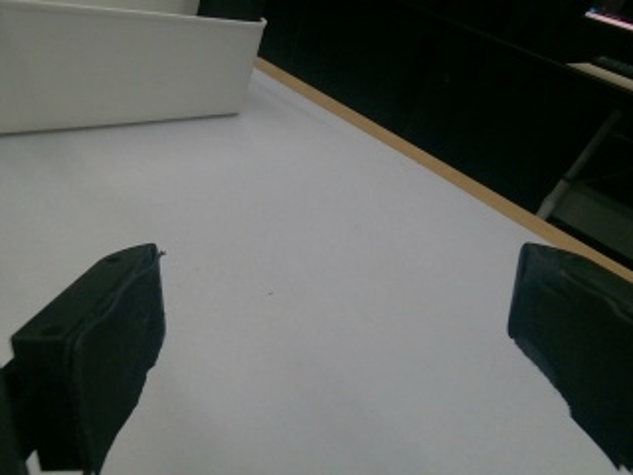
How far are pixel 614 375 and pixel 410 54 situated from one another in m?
1.567

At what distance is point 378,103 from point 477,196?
117.6 centimetres

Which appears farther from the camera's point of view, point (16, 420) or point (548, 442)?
point (548, 442)

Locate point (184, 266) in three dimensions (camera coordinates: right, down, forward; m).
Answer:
(-0.079, 0.017, 0.254)

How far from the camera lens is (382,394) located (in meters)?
0.224

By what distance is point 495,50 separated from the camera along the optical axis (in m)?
1.055

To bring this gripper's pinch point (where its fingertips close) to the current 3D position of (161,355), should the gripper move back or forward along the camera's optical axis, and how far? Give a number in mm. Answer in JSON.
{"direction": "forward", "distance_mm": 90}

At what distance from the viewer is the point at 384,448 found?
200 millimetres

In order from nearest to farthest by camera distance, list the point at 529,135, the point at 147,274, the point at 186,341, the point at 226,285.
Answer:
1. the point at 147,274
2. the point at 186,341
3. the point at 226,285
4. the point at 529,135

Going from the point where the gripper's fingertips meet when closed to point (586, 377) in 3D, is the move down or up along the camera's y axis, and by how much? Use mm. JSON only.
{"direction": "down", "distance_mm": 17}

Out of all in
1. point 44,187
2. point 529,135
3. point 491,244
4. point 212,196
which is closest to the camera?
point 44,187

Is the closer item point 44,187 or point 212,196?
point 44,187

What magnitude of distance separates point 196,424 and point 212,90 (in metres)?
0.316

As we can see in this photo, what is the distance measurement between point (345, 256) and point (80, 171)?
0.198m

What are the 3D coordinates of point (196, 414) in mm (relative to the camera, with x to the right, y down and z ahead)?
(-52, 77, 185)

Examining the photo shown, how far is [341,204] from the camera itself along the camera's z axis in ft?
1.199

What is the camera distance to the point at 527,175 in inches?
68.00

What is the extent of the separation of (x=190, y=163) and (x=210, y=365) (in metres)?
0.196

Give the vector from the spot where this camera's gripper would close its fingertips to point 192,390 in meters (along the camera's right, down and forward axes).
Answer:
(-0.060, 0.063, 0.081)

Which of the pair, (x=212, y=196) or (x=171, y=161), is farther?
(x=171, y=161)

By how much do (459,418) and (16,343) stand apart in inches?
8.58

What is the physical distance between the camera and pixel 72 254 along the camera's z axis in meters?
0.235

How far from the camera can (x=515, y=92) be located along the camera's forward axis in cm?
163.2

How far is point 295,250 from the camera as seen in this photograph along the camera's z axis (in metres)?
0.298

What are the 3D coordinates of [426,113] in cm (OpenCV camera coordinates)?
(39.1, -44.4, 155.8)

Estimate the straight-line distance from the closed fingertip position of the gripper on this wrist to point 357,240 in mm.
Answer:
218

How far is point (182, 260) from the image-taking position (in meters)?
0.257
